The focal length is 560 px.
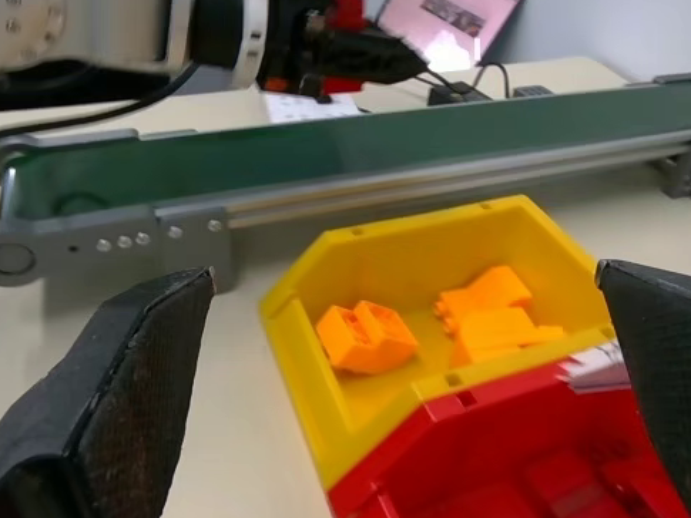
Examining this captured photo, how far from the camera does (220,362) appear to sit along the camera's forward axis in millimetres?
334

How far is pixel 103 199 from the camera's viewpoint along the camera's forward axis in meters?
0.322

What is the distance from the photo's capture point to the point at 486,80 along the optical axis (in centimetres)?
73.8

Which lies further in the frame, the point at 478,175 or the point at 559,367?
the point at 478,175

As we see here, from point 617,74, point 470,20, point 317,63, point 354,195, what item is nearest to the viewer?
point 317,63

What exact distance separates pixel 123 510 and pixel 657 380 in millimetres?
76

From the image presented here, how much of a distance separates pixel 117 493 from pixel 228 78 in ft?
0.880

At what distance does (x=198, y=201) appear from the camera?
1.078 ft

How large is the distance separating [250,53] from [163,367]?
23.6 centimetres

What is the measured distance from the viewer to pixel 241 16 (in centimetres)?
27.3

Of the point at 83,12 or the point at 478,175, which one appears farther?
the point at 478,175

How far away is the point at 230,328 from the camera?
13.93 inches

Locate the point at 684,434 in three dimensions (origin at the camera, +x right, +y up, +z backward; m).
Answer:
(0.047, -0.024, -0.077)

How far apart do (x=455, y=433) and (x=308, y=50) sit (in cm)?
20.6

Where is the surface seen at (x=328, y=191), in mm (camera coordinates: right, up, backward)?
(-11, 44, -354)

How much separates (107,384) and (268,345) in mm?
285

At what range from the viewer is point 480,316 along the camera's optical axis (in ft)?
1.063

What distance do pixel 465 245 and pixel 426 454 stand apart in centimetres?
15.2

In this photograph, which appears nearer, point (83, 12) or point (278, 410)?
point (83, 12)

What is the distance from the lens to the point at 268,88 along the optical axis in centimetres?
30.7

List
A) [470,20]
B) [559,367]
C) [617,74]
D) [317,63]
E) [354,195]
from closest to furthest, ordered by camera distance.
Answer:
[559,367] → [317,63] → [354,195] → [617,74] → [470,20]

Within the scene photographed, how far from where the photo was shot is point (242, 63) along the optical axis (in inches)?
11.11

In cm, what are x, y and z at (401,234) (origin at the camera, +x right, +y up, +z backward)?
(3.2, 1.4, -31.6)
